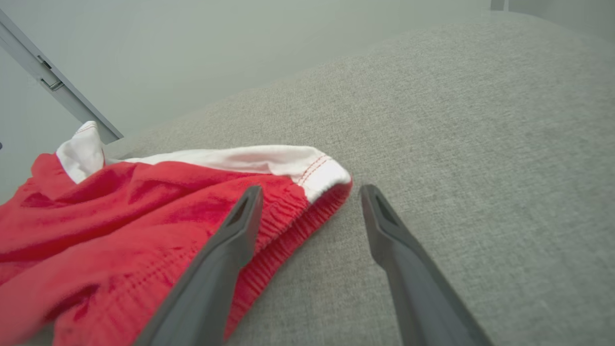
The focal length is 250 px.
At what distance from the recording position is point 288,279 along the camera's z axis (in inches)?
4.28

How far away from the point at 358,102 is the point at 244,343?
6.30 inches

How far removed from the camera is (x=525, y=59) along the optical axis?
6.43 inches

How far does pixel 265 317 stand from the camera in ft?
0.331

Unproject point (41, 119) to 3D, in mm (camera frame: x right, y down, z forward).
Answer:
(-680, -137, 599)

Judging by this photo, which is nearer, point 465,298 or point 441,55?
point 465,298

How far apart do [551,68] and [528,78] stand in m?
0.018

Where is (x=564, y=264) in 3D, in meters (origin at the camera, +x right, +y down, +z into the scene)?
(0.087, 0.031, 0.082)

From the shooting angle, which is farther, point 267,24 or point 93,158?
point 267,24

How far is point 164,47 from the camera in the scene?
0.506 metres

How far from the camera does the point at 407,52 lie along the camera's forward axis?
218mm

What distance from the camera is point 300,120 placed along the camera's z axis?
0.193 m

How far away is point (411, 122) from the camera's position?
15.2 cm

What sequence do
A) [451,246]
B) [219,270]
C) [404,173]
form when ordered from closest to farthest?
1. [219,270]
2. [451,246]
3. [404,173]

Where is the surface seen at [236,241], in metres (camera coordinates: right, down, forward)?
(-0.022, 0.021, 0.077)

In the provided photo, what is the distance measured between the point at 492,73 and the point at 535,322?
0.151 meters

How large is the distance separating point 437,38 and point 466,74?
0.072 metres

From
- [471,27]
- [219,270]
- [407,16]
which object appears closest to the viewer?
[219,270]

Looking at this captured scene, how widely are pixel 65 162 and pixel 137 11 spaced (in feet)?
1.378

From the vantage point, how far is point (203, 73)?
54.5 centimetres

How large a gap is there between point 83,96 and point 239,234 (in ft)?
2.436

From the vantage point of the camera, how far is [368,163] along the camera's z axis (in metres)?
0.139

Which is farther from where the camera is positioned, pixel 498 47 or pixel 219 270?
pixel 498 47
